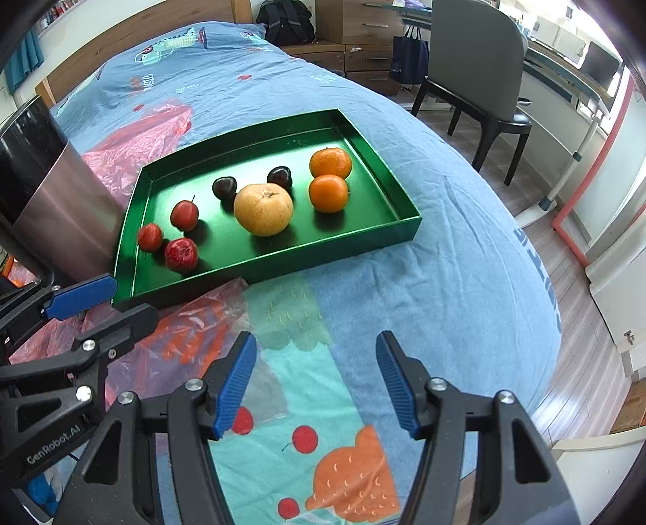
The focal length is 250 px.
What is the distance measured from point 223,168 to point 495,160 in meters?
1.535

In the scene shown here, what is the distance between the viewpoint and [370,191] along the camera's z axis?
0.253 m

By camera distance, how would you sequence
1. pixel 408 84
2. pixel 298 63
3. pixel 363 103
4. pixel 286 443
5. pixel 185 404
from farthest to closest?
pixel 408 84
pixel 298 63
pixel 363 103
pixel 286 443
pixel 185 404

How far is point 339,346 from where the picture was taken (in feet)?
0.599

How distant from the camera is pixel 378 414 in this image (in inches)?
6.03

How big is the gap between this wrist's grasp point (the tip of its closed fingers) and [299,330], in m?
0.061

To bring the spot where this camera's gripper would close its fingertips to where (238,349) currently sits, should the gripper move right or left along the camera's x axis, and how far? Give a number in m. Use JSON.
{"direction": "left", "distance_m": 0.035}

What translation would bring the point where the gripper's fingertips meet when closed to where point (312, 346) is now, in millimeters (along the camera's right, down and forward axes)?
(-4, 21, 54)

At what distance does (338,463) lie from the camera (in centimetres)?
14.0

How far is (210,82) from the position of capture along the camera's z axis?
524 mm

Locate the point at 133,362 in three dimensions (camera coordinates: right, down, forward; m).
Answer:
(-0.161, 0.081, 0.164)

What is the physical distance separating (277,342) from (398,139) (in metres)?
0.292

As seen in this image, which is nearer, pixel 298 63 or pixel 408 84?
pixel 298 63

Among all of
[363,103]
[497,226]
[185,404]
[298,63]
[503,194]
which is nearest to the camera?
[185,404]

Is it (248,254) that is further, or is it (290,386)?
(248,254)

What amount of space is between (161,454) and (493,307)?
31.5 centimetres

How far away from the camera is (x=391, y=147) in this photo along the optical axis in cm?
28.4

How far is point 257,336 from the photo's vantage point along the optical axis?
18.2cm

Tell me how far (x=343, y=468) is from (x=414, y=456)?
5.4cm

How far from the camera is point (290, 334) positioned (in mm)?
186

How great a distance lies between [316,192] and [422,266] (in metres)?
0.117

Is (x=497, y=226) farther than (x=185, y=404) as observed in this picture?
Yes

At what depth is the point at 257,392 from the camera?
16.5 centimetres

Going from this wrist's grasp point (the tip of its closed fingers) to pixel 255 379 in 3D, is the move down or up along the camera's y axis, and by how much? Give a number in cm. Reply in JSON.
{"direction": "down", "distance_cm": 4.4}

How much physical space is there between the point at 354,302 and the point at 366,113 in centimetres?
31.6

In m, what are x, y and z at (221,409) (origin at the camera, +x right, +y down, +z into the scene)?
(-0.031, 0.045, 0.068)

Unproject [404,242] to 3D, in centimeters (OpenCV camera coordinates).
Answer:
(8.1, -2.6, 21.8)
